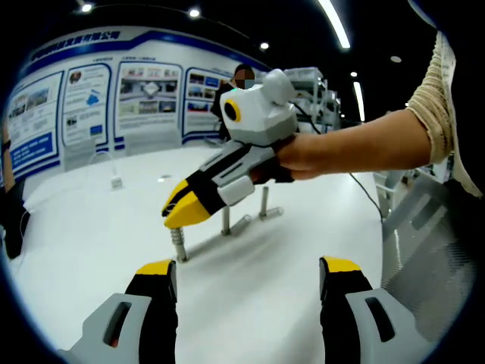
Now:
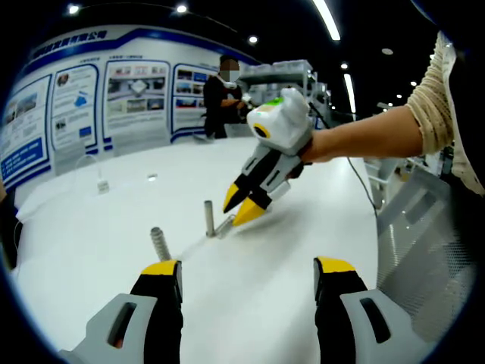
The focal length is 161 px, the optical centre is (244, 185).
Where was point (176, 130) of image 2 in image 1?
[187, 133]
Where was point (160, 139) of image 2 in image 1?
[171, 141]
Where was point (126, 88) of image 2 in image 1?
[138, 89]
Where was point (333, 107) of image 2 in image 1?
[343, 115]
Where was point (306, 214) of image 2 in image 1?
[315, 219]
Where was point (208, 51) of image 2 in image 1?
[220, 57]
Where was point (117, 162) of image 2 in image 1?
[129, 161]
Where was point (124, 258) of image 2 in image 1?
[137, 252]
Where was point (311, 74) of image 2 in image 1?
[321, 82]
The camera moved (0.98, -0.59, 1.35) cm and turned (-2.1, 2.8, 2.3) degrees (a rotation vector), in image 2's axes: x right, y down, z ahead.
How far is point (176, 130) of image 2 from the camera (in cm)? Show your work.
Same point in image 1: (187, 133)
Lens distortion: too large to triangulate
Depth ≈ 210.0 cm
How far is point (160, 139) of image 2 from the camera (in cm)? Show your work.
Same point in image 1: (171, 141)
Lens distortion: too large to triangulate
Depth ≈ 101.2 cm
